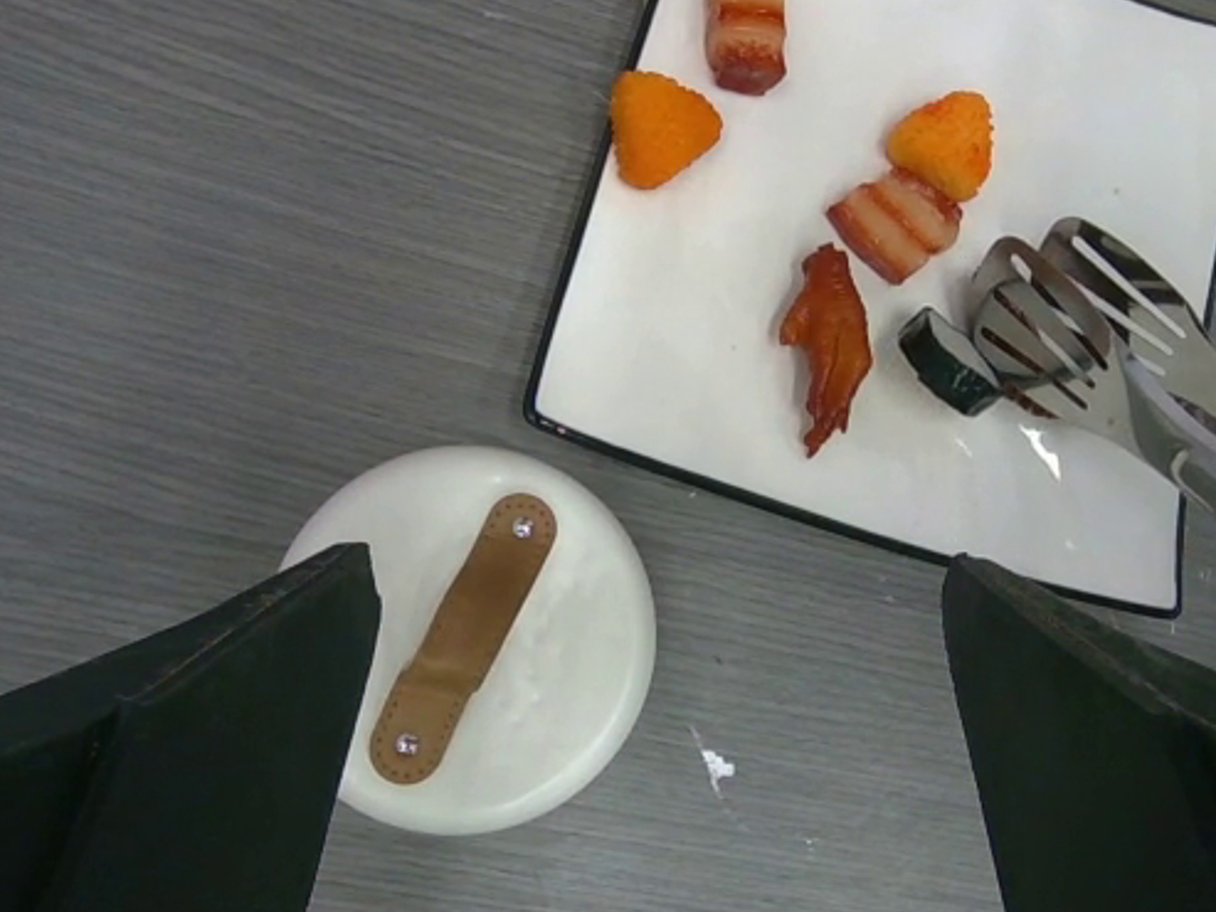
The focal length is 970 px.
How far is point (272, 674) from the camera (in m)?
0.109
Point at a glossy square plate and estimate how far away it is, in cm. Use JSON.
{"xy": [1123, 97], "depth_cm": 33.8}
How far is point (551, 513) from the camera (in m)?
0.267
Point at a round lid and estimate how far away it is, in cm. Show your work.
Location: (558, 703)
Edges: (436, 450), (526, 819)
Span in the image = √((526 - 436)² + (819 - 450)²) = 380 px
Physical span ≈ 10.3 cm
Depth = focal length · physical span / span in the image = 970 · 10.3 / 380 = 26.3 cm
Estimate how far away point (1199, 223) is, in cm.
33.6
